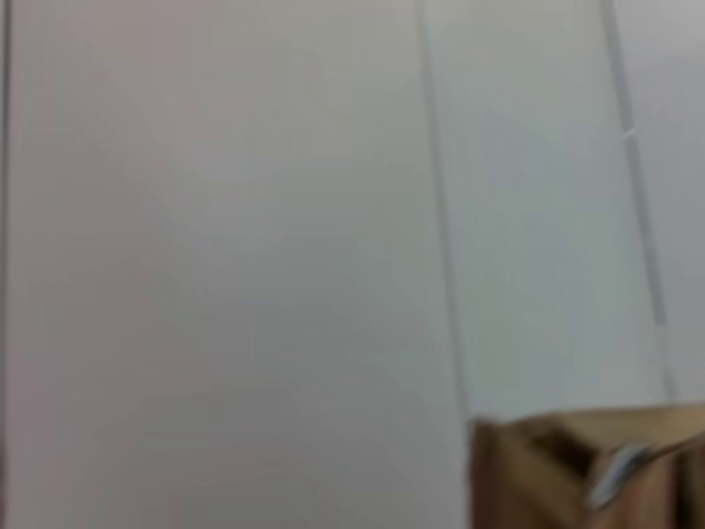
**Estimate how far from the lens the spot at pixel [88, 128] is.**
About 17.8 inches.

**Estimate how far from the lens the spot at pixel [396, 49] is.**
About 25.2 inches.

**Estimate how far from the lens the spot at pixel [669, 110] is.**
About 36.2 inches.

